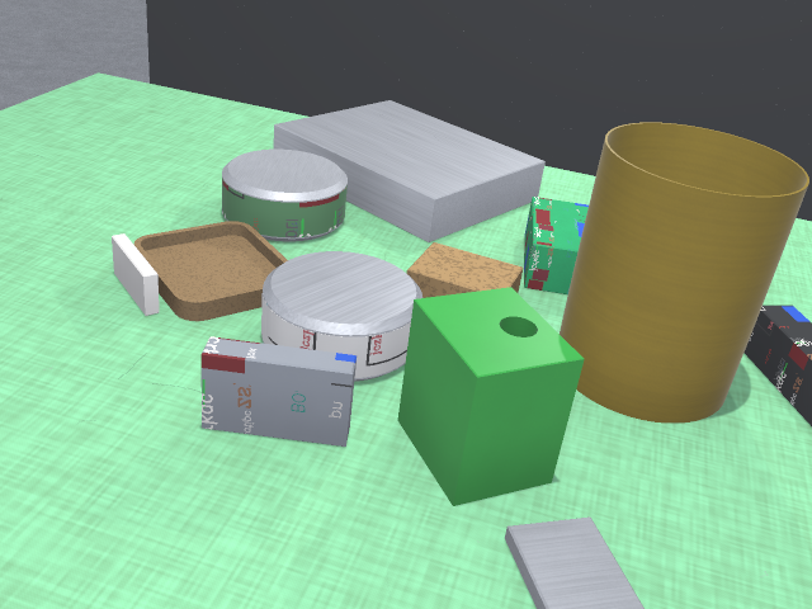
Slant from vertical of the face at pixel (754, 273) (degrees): 0 deg
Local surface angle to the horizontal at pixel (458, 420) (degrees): 90 deg
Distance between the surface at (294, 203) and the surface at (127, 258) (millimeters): 118mm
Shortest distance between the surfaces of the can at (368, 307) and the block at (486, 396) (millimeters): 31mm
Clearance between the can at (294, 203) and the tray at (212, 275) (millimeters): 4mm
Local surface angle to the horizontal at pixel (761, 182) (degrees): 90 deg
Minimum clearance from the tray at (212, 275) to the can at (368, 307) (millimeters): 6mm
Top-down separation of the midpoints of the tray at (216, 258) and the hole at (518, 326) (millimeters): 209mm
